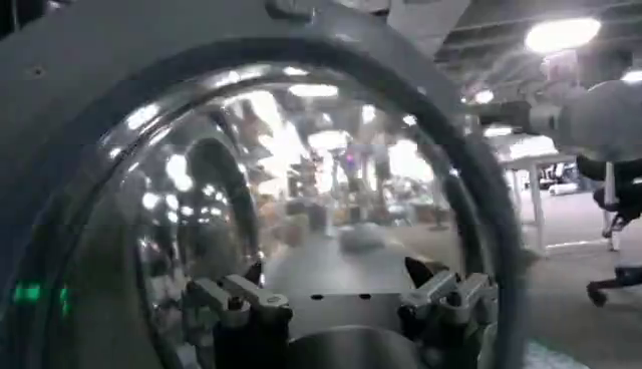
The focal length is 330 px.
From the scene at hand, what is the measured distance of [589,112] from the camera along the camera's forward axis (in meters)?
0.423

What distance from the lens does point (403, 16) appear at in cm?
504.0

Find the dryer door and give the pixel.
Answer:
(302,202)
